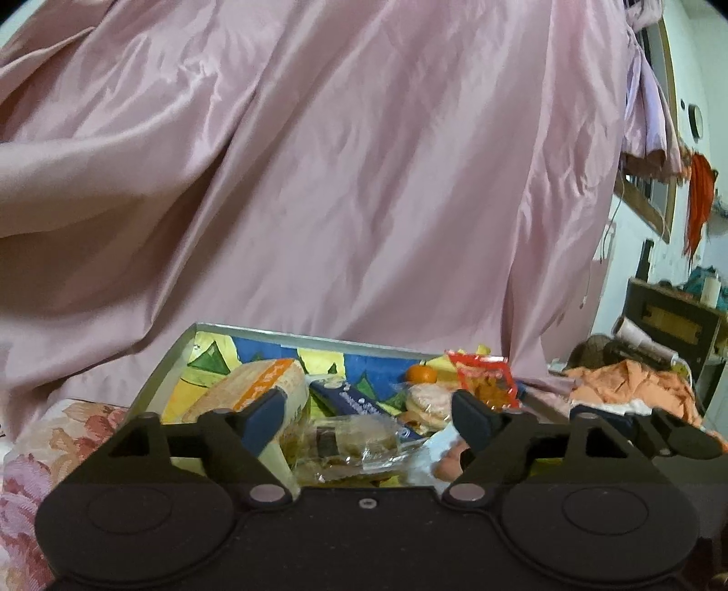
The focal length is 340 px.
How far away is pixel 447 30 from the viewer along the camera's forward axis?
1.221 ft

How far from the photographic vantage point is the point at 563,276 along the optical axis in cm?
58.2

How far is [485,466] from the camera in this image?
68mm

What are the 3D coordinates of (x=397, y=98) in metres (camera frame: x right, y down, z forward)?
(0.042, -0.300, 0.404)

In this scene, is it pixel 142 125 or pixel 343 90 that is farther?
pixel 343 90

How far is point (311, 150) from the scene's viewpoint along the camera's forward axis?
402 mm

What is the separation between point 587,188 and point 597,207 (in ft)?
0.149

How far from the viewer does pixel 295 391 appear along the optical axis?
19.5 centimetres

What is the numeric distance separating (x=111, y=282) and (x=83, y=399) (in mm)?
105

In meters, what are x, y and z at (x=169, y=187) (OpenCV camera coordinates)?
(-0.146, -0.093, 0.208)

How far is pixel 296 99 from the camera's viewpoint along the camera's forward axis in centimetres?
30.0

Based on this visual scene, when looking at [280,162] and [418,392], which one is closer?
[418,392]

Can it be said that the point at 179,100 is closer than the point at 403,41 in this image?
Yes

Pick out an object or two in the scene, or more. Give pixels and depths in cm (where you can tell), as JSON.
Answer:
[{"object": "shallow metal tray", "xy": [166, 364], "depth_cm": 23.3}, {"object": "red chip packet", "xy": [486, 379], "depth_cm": 33.9}, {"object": "large tan bread pack", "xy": [255, 386]}, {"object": "pink curtain", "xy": [364, 159], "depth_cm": 41.6}, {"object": "dark cabinet", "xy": [673, 318]}, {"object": "mandarin", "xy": [421, 373], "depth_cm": 36.5}]

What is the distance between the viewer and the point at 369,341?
471 mm

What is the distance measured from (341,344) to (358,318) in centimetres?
6.5

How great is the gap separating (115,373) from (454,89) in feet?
1.699

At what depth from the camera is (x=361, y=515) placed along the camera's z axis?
0.054 meters
